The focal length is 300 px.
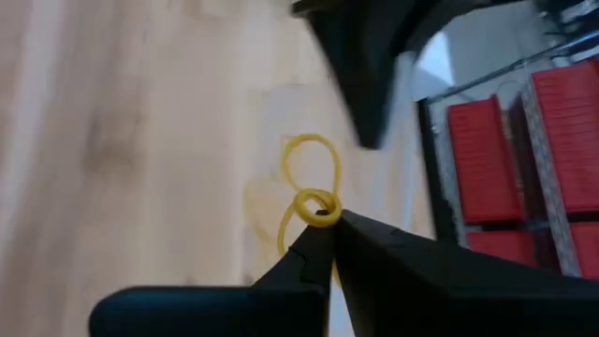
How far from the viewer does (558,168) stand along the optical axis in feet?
3.393

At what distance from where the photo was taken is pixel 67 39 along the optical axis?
243 mm

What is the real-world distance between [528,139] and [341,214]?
137.4 cm

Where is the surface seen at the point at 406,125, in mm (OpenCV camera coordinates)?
(186, -79, 535)

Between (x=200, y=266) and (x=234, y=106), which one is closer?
(x=200, y=266)

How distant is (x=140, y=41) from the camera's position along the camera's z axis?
0.916 ft

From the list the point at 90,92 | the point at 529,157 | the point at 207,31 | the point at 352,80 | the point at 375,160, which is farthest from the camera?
the point at 529,157

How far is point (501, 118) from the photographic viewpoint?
1.285 metres

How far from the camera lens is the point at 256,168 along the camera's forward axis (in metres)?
0.327

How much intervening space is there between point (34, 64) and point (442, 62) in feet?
1.698

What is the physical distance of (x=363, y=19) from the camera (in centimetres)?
12.5

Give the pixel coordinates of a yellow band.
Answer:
(314, 178)

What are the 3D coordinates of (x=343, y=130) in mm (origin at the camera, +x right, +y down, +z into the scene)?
(58, -56, 428)

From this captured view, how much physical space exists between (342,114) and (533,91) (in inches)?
42.91

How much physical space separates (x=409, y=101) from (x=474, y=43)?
9.342 feet

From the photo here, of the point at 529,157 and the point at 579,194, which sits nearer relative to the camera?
the point at 579,194

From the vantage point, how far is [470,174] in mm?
1294

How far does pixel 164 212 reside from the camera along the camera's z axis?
0.260 metres
